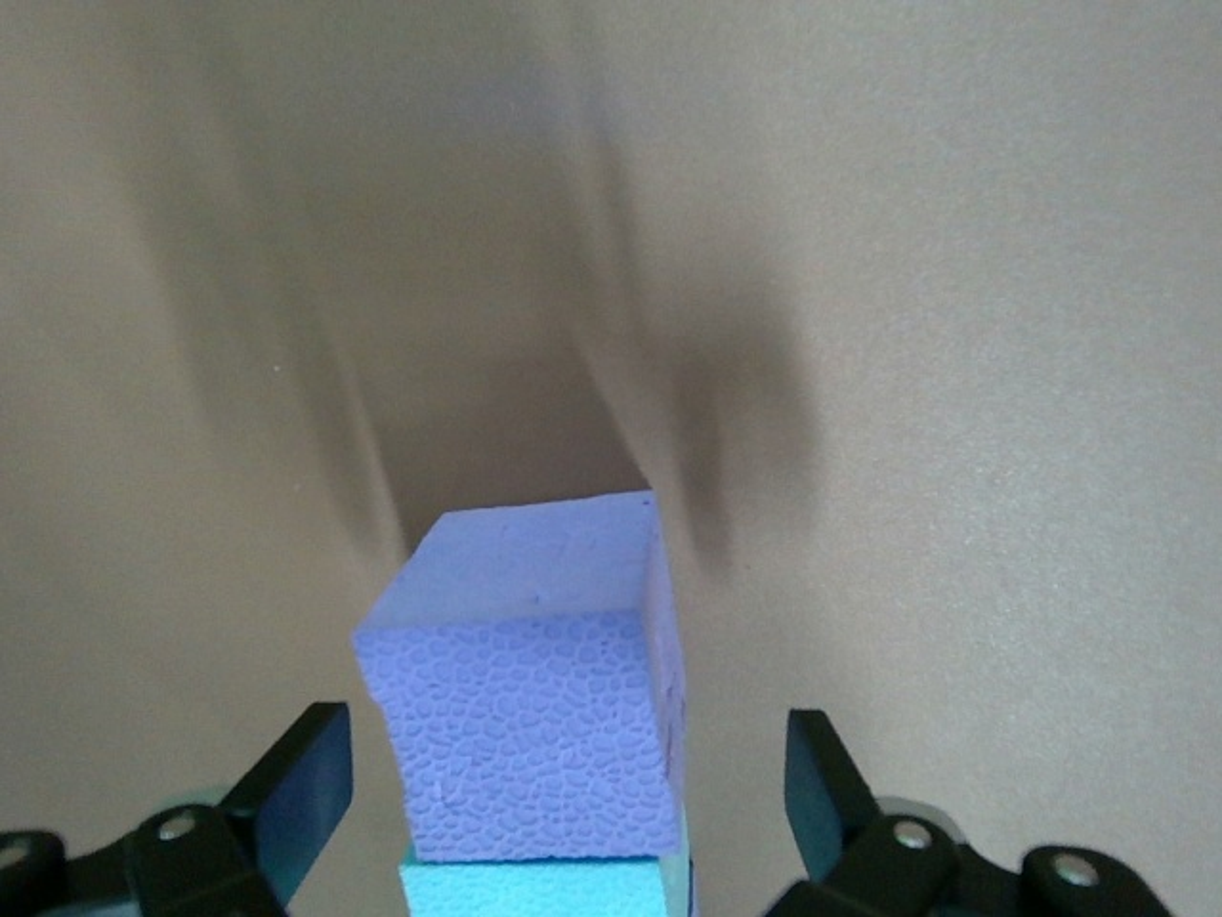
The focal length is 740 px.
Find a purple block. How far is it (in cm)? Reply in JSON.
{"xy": [520, 654], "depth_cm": 14.0}
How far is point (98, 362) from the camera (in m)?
0.208
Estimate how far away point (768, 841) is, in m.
0.222
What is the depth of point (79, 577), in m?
0.237
